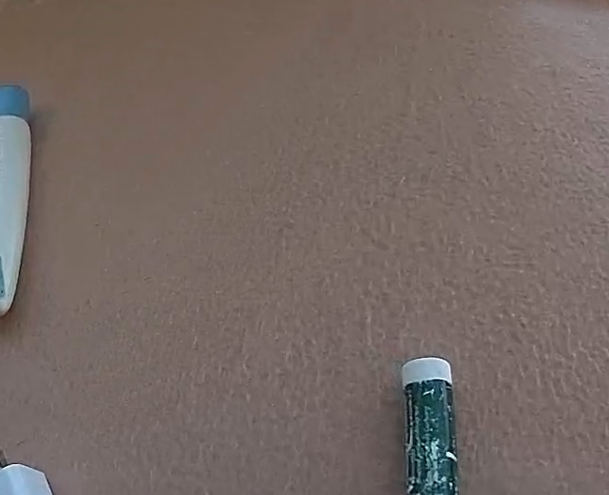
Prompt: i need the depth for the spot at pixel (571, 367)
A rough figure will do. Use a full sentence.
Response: The camera is separated from the spot at pixel (571, 367) by 7 in.

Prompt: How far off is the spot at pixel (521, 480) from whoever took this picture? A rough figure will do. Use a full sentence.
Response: The z-distance from the camera to the spot at pixel (521, 480) is 6 in.

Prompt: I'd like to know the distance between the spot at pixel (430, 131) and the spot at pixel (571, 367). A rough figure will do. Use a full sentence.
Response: The Euclidean distance from the spot at pixel (430, 131) to the spot at pixel (571, 367) measures 4 in.

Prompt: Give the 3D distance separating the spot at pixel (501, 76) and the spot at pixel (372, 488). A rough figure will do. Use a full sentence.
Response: The direct distance between the spot at pixel (501, 76) and the spot at pixel (372, 488) works out to 7 in.

